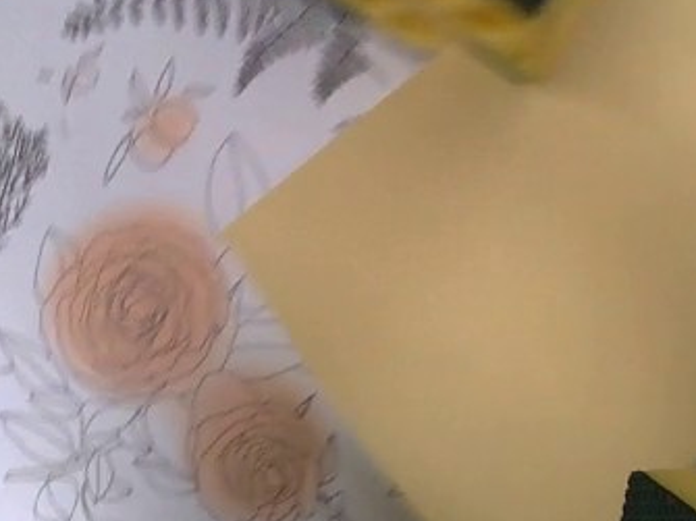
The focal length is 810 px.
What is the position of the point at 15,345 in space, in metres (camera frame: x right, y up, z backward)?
(-0.072, -0.019, -0.173)

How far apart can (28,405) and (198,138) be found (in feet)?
0.228

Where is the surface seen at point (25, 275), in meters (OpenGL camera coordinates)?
(-0.072, -0.003, -0.177)

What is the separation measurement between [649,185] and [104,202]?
4.75 inches

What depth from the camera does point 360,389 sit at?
17.3 cm

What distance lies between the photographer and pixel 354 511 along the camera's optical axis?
0.168 meters

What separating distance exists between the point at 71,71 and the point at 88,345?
0.217ft

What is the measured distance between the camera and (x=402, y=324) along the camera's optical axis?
0.175 m

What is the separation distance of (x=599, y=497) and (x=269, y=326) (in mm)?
75

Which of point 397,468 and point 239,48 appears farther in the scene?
point 239,48

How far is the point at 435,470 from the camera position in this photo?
16.9cm

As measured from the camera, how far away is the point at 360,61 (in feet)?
0.626

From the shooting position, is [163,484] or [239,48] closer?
[163,484]

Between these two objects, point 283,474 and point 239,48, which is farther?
point 239,48

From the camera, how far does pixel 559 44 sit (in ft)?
0.569

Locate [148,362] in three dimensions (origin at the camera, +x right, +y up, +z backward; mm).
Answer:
(-43, -22, -173)

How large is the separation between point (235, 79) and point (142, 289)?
54mm

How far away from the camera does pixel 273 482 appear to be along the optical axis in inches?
6.64

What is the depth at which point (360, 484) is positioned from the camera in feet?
0.555

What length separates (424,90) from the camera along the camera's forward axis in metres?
0.181
